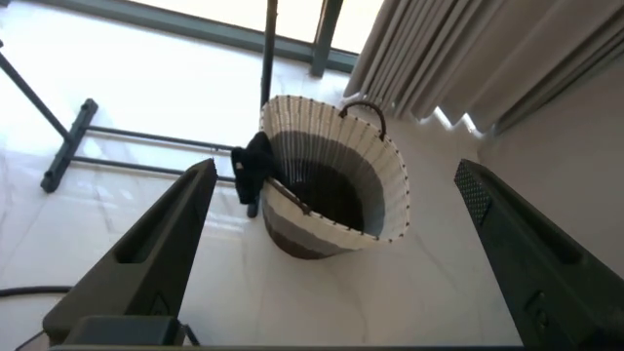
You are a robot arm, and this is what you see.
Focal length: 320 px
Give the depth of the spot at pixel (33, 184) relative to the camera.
103.3 cm.
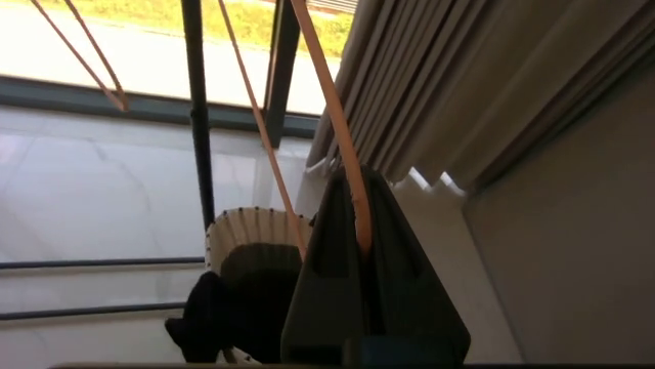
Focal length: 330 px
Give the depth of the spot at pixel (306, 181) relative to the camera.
136.9 cm.
